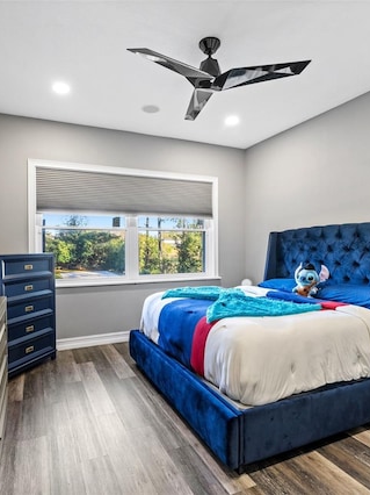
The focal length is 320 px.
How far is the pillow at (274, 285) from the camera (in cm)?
347.9
